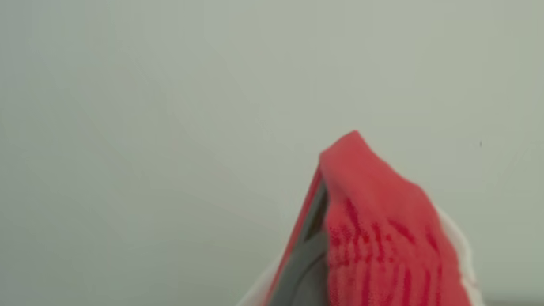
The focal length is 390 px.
Distance of the surface at x=202, y=96 from the lens? (in inches)
=> 21.4 inches
Checking: how far is the surface at x=58, y=225 from my camera right now? (in inches)
=> 23.8 inches
Tell me the distance between the camera and the surface at x=482, y=67. (in inches)
=> 20.7 inches
